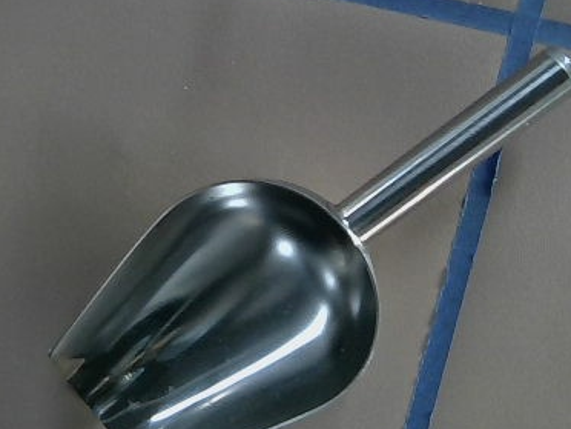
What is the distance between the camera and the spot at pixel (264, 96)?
Around 309mm.
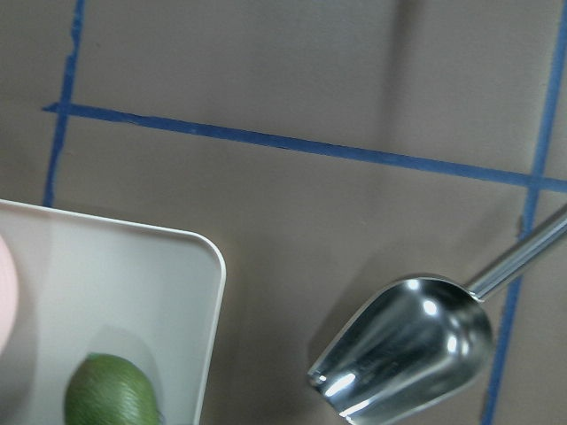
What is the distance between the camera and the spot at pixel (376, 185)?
Around 345mm.
